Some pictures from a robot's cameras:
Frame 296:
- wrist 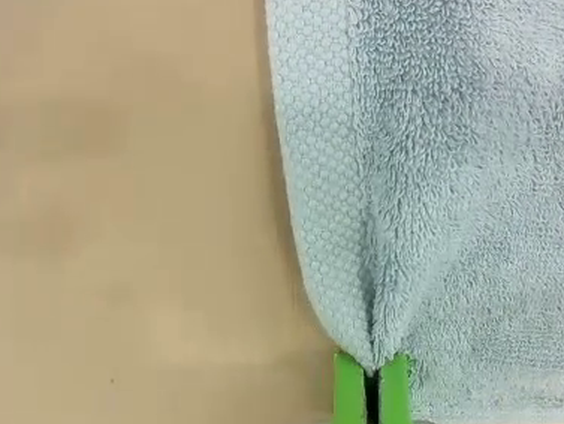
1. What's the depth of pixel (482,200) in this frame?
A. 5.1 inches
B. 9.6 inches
A.
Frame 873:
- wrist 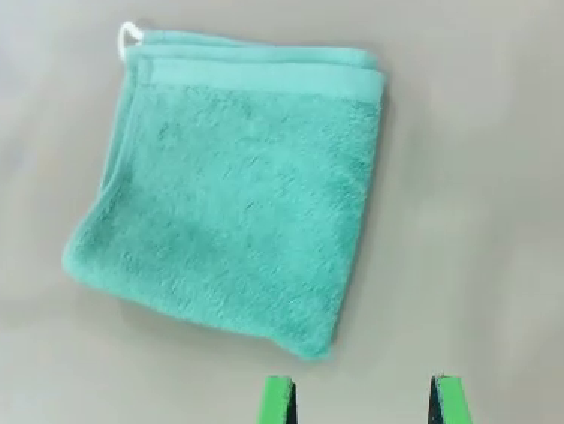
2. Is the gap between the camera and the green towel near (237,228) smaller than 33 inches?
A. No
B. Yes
B.
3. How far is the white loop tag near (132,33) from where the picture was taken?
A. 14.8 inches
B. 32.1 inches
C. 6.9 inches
A.
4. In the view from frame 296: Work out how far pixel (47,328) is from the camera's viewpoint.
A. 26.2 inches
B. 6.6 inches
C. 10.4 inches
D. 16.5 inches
B.
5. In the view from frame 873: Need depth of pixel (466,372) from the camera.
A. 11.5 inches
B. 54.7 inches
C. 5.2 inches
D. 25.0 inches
A.
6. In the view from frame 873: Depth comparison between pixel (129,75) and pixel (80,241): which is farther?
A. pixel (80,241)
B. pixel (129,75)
B.
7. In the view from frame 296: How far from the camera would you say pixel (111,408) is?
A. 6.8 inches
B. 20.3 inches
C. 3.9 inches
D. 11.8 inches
A.
